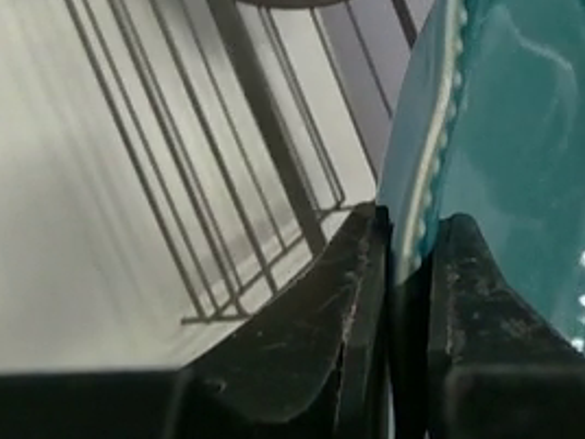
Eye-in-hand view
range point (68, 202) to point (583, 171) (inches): 10.8
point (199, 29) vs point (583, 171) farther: point (199, 29)
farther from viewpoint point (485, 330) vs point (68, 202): point (68, 202)
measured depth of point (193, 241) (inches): 20.1
